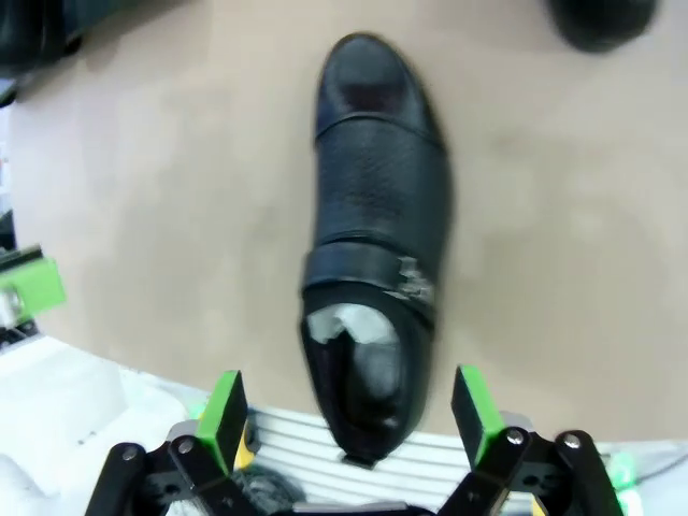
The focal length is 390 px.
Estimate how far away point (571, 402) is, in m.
0.255
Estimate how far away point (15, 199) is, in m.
0.470
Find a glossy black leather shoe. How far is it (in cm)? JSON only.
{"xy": [371, 274], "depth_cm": 19.4}
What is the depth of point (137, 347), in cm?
41.3
